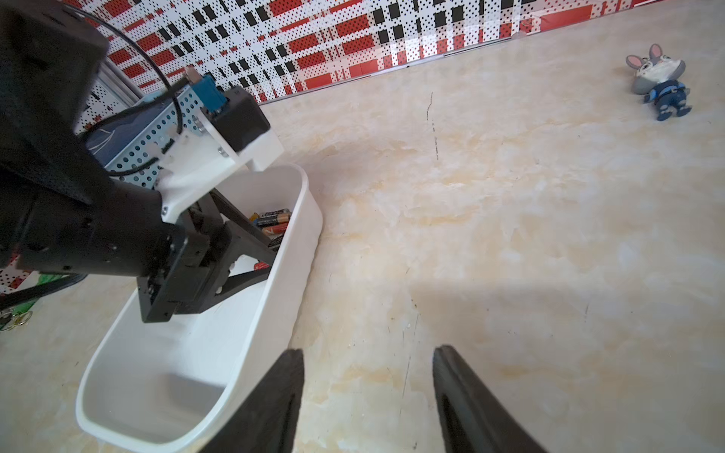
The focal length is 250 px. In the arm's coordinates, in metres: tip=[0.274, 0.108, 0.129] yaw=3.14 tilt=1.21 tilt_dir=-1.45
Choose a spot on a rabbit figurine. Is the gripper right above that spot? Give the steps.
Rabbit figurine: at (659, 80)
Where the gripper would land: (419, 414)
Gap right in the picture ~ 0.279 m
Gap up in the picture ~ 0.242 m
Picture right, in the arm's axes = (cos(yaw), sin(yaw)) = (cos(3.14), sin(3.14)) = (-1.000, 0.002)
Picture up, in the arm's axes = (-sin(yaw), cos(yaw)) = (-0.002, -1.000)
Move = gap right * picture right + gap up * picture up = 0.279 * (-1.000, 0.002) + 0.242 * (-0.002, -1.000) = (-0.279, -0.241) m
New position = tip + move = (0.274, 0.108) + (-0.279, -0.241) = (-0.005, -0.133) m
Distance to move = sqrt((-0.279)**2 + (-0.241)**2) = 0.369 m
Lined up (within 0.02 m)? 0.369 >= 0.02, so no
